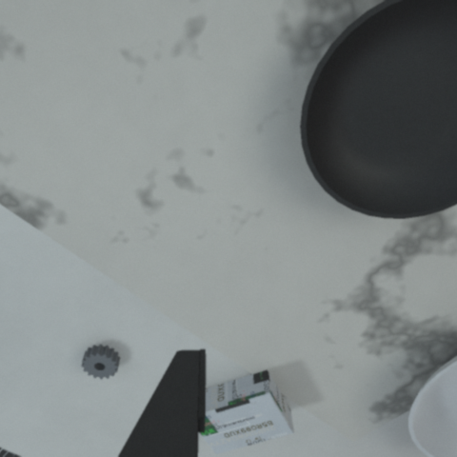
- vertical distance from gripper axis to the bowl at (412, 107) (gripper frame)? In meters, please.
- Up 0.039 meters.
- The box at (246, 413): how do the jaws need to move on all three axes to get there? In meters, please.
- Left 0.027 meters / down 0.188 meters / forward 0.132 meters.
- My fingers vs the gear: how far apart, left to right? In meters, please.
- Left 0.134 meters.
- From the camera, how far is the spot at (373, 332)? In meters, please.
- 0.336 meters.
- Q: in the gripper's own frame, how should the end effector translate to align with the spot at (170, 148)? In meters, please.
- Left 0.077 meters / up 0.014 meters.
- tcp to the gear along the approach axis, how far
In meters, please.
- 0.146 meters.
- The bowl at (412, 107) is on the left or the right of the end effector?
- Right.
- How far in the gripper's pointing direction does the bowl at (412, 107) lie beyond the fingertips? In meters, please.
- 0.142 meters.
